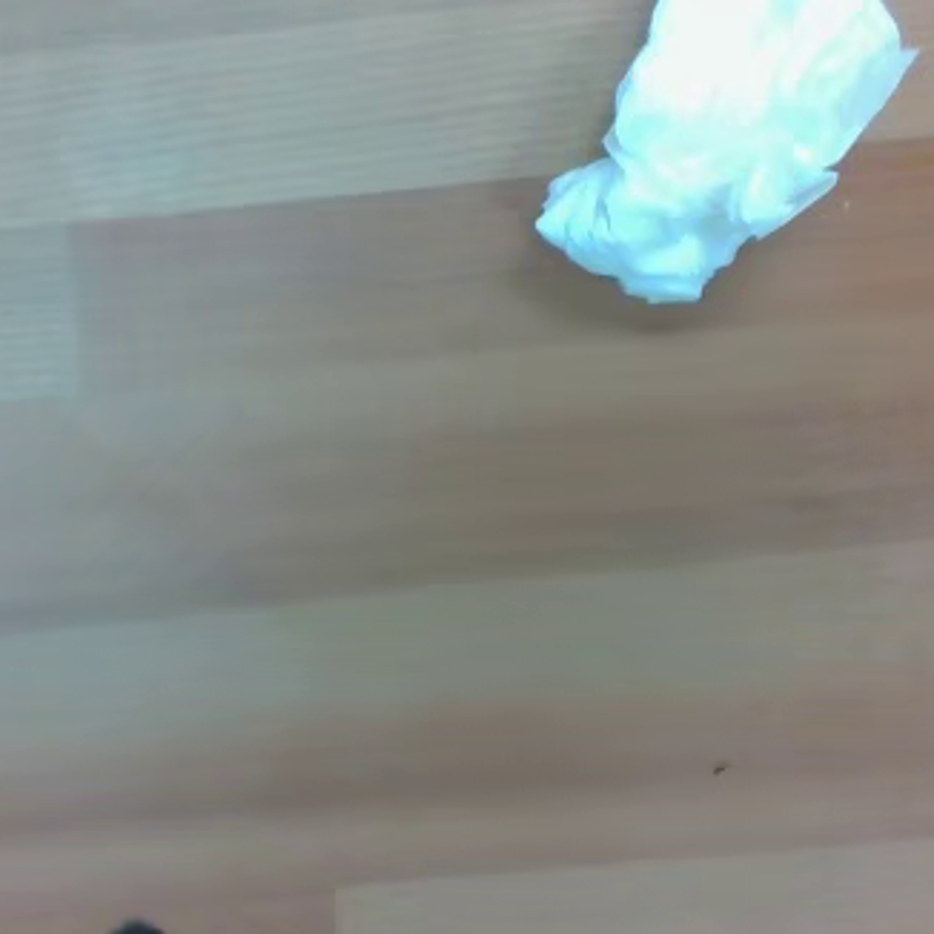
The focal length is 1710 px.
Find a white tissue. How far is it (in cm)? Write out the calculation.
Position in the image: (769, 61)
Opposite edges: (650, 30), (851, 145)
Apparent span = sqrt((851 - 650)^2 + (145 - 30)^2) = 232 px
Actual span: about 5.2 cm
Distance = focal length * actual span / apparent span = 1710 * 5.2 / 232 = 38.3 cm
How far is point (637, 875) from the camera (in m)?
0.42
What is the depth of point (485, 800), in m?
0.42
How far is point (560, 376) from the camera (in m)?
0.42
